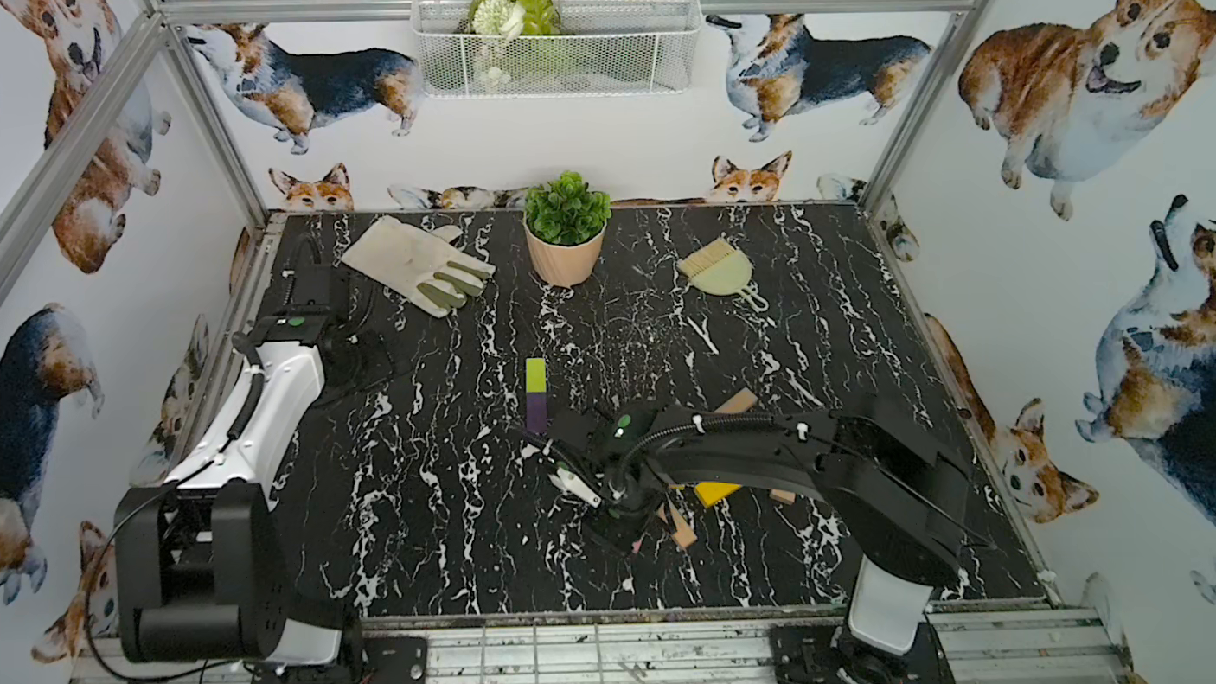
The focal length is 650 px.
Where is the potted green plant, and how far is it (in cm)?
(566, 220), 103.6 cm
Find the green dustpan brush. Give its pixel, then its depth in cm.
(723, 269), 114.5 cm
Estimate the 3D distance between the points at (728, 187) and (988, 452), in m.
0.606
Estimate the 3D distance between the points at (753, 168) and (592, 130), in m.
0.324
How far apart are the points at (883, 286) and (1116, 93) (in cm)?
43.8
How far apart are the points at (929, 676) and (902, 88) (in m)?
0.860
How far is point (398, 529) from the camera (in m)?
0.864
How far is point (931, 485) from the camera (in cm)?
49.6
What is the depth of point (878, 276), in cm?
114.3
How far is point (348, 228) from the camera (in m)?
1.224
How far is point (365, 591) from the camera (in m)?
0.813
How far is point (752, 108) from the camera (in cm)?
112.5
